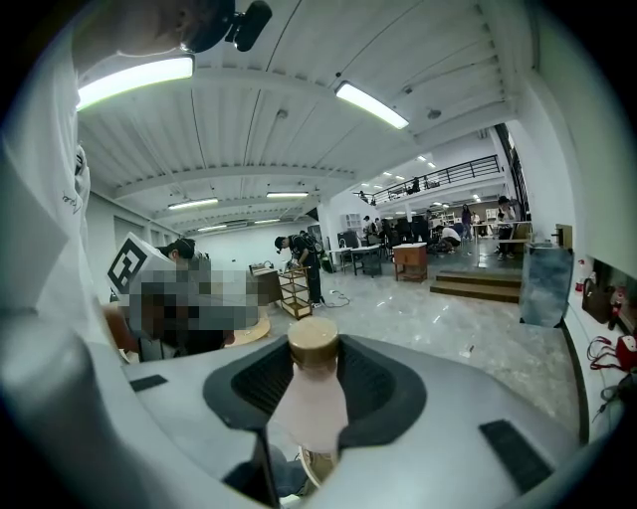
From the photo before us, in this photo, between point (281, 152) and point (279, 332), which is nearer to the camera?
point (279, 332)

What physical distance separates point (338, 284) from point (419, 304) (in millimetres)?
1966

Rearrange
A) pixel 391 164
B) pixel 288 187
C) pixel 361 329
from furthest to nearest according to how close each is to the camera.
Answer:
pixel 288 187 → pixel 391 164 → pixel 361 329

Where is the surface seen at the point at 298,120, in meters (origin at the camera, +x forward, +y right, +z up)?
(1.631, -0.277, 1.920)

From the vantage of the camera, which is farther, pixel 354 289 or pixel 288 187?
pixel 288 187

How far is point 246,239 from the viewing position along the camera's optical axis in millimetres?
4830

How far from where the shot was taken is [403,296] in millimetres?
2264

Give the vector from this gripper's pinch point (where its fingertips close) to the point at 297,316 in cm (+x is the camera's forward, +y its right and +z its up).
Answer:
(206.3, -31.0, -80.0)

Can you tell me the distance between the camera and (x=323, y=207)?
491.9 centimetres

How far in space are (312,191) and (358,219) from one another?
1.938 metres

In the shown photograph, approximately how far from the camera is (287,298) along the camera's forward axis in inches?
107.84

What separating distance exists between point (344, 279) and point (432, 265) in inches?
83.35

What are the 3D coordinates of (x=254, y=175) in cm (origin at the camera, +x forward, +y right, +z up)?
(258.8, -124.7, 165.1)

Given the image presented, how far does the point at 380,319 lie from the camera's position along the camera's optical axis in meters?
1.793

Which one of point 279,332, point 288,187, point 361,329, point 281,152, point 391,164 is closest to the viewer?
point 361,329

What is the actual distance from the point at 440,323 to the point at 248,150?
3.647 metres

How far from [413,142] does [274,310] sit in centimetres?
416.7

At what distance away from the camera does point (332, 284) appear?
3.682 metres

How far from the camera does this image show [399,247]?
113.56 inches

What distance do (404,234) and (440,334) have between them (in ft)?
10.993

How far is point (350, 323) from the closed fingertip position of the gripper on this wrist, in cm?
196.5

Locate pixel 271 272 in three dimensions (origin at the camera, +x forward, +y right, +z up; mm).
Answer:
(2564, -822, -229)

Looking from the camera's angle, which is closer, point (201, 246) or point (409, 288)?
point (409, 288)

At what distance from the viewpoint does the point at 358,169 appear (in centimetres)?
354.3

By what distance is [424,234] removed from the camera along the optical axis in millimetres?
3179

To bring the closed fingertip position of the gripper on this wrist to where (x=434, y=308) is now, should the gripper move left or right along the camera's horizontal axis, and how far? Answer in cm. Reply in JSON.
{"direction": "right", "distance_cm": 156.8}

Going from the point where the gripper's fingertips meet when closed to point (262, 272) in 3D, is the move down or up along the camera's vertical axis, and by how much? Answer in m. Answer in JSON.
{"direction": "down", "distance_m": 0.176}
